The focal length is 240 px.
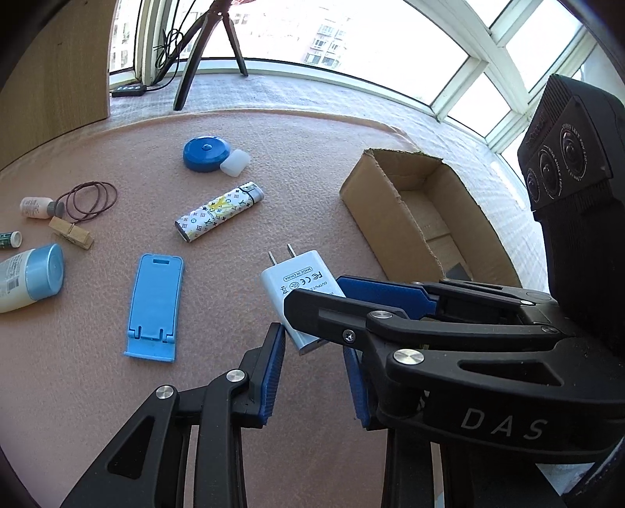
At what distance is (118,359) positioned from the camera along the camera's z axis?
4.48 inches

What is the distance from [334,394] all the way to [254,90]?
44.6 cm

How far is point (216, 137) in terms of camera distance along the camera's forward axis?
0.234 m

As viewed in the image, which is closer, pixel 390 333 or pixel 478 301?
pixel 390 333

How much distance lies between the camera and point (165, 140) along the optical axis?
0.680ft

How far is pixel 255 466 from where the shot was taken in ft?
0.379

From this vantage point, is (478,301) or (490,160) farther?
(490,160)

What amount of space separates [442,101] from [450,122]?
15.6 centimetres

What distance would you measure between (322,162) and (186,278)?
20.6 centimetres

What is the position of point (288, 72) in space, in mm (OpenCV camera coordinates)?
(-55, -413, 386)

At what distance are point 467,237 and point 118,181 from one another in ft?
1.389

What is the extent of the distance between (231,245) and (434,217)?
10.51 inches

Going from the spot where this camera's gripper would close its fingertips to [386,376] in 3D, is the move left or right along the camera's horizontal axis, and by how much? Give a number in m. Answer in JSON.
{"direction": "right", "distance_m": 0.017}

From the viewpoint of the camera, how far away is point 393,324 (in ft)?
0.214

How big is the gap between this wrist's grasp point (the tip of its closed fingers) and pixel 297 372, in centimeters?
5.0

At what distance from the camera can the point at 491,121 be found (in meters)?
0.877

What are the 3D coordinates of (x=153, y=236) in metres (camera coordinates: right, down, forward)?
(-0.129, -0.025, 0.161)

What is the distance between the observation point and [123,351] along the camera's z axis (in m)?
0.118

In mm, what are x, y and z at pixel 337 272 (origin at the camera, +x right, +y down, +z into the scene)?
(20, 5, 208)

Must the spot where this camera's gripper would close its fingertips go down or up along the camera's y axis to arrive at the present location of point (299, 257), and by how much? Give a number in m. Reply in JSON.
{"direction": "up", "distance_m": 0.040}

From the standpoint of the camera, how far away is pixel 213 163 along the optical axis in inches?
7.95

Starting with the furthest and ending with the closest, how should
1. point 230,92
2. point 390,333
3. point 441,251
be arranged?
1. point 230,92
2. point 441,251
3. point 390,333

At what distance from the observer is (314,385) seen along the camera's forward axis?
15.8 cm

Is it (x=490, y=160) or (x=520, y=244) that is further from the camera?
(x=490, y=160)

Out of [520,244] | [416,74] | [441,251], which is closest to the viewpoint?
[441,251]

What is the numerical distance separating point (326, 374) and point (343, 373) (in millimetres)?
14

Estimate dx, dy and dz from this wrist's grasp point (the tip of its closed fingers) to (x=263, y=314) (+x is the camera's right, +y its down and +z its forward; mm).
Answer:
(-36, 0, 38)
